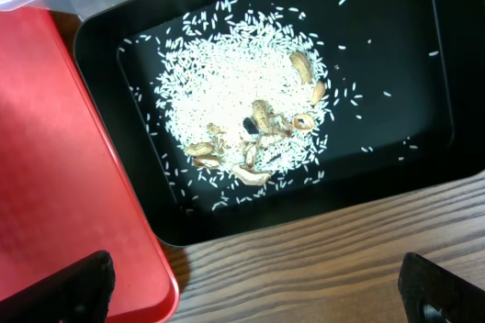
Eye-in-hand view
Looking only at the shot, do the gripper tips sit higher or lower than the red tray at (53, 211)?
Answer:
In the shot, the gripper tips appear lower than the red tray at (53, 211).
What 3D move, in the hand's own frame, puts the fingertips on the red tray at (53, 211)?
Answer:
You'd move 20.4 centimetres to the left, 10.1 centimetres down and 17.4 centimetres forward.
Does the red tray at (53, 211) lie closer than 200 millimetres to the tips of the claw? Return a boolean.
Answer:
False
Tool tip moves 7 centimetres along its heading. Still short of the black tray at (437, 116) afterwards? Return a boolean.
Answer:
True
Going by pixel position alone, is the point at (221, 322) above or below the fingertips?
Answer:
The point at (221, 322) appears below the fingertips in the frame.
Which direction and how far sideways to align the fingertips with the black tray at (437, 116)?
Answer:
14.4 centimetres to the right, approximately.
